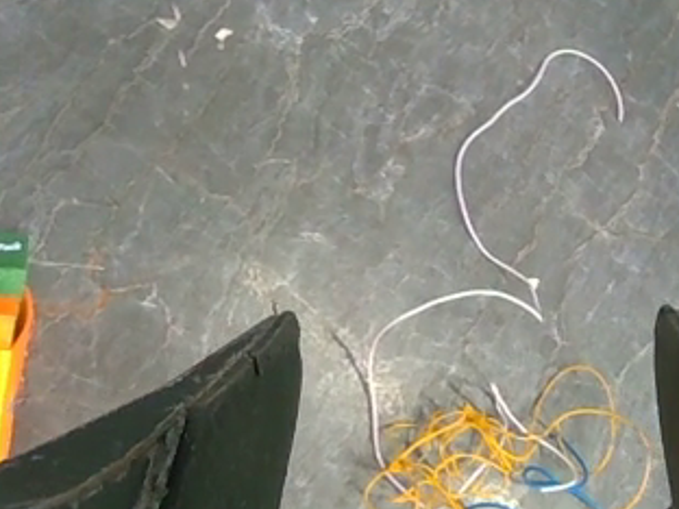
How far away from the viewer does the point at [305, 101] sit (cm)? 42.6 cm
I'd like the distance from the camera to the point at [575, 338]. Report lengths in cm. 46.0 cm
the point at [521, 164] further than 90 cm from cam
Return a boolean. false
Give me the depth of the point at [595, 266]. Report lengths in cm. 46.9 cm
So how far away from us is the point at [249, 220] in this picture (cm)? 41.1 cm
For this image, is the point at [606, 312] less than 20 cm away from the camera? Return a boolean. false
